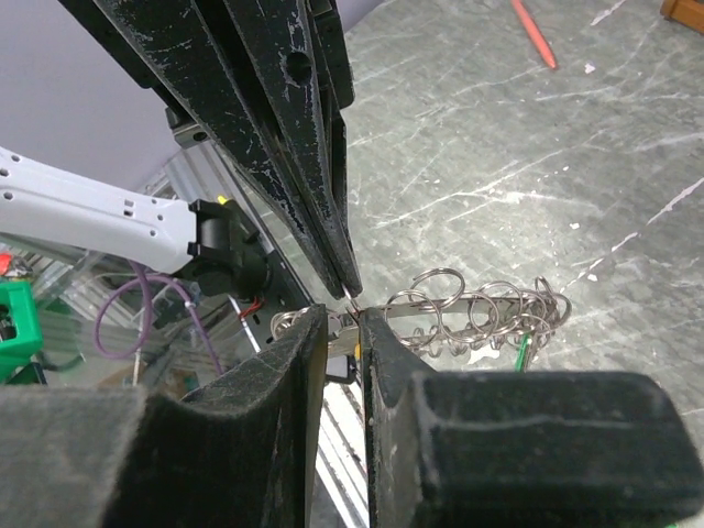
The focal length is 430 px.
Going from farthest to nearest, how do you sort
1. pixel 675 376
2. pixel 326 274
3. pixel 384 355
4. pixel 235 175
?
pixel 235 175
pixel 675 376
pixel 326 274
pixel 384 355

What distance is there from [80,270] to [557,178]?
75.4 centimetres

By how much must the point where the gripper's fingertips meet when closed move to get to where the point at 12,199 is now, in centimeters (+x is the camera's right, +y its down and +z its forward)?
(-26.0, -6.3, 17.4)

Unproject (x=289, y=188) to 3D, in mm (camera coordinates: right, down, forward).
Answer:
(-23, -23, 140)

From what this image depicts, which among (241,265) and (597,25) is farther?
(597,25)

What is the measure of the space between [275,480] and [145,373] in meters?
1.211

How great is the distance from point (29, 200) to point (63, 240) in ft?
0.152

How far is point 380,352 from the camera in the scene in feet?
0.324

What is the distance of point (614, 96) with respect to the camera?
489 mm

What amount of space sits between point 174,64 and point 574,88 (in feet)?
1.709

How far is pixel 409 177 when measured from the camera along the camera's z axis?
1.797 feet

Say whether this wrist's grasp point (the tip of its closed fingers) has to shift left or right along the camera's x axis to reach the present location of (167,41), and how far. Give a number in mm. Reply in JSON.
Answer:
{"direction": "left", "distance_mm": 46}

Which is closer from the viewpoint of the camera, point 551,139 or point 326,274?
point 326,274

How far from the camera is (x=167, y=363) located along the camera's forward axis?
3.730 feet

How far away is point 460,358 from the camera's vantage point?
45.5 centimetres

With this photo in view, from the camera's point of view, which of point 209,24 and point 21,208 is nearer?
point 209,24

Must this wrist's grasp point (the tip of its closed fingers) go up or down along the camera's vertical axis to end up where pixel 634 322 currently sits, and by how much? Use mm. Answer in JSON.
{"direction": "down", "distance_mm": 42}

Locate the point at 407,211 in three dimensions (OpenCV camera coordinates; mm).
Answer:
(58, -60, 534)

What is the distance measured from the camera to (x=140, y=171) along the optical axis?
0.707m

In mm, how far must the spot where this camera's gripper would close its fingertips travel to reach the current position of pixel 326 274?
16

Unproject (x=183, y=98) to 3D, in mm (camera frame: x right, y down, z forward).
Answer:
(-50, -46, 121)

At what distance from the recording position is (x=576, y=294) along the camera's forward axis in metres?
0.435

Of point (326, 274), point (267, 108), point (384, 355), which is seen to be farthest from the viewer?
point (326, 274)

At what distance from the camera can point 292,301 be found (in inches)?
21.25

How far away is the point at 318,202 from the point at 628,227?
41.4cm

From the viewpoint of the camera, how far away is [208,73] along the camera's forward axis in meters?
0.118
